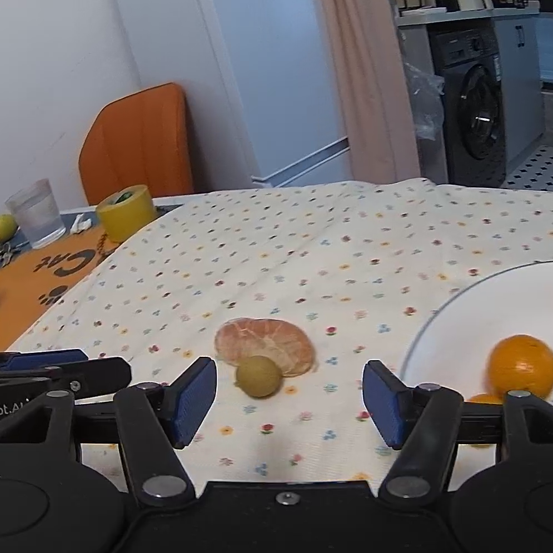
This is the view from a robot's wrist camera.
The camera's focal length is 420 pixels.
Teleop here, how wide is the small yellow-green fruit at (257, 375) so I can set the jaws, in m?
0.029 metres
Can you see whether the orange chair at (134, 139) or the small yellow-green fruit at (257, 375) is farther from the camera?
The orange chair
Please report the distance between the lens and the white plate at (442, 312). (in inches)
8.7 inches
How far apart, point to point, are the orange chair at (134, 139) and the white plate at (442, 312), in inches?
45.8 inches
